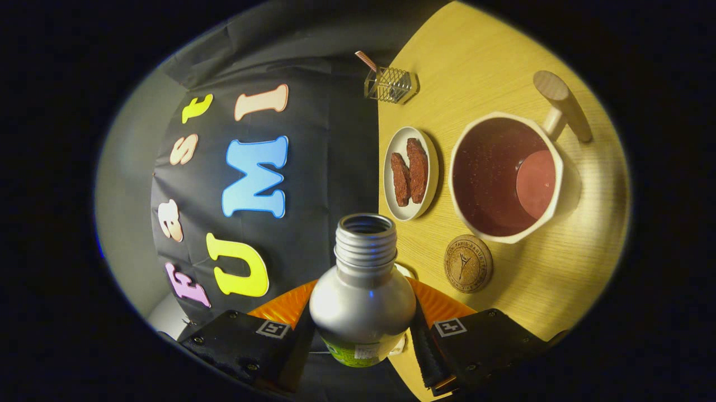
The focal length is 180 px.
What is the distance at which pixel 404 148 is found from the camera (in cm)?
36.8

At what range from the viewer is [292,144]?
591 mm

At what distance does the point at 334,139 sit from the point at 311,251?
1.508 feet

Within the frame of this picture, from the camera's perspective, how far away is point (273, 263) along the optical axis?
0.586 m

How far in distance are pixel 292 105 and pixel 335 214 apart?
0.529 metres

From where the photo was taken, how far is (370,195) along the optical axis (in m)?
0.628

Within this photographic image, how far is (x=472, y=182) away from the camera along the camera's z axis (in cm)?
9.8

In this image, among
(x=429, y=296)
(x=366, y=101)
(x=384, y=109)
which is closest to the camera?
(x=429, y=296)

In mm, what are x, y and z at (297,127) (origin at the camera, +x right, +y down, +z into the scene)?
(-241, -347, 591)

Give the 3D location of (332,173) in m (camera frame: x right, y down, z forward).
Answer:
(-0.102, -0.134, 0.610)

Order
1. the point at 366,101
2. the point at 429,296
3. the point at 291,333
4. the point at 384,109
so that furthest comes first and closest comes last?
the point at 366,101 > the point at 384,109 > the point at 429,296 > the point at 291,333

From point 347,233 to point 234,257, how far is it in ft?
2.356

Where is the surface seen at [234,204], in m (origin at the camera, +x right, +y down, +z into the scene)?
(-0.478, -0.015, 0.566)

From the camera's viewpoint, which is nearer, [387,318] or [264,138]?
[387,318]

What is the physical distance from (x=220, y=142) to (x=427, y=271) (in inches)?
35.27

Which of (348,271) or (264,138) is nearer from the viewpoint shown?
(348,271)

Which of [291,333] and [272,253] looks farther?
[272,253]

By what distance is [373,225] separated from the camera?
10.5cm

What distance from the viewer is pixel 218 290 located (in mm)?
549

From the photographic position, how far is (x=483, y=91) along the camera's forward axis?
0.160 meters

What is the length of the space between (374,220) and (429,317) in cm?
7.3

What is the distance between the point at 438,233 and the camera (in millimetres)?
285

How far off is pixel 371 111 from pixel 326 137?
0.697 ft
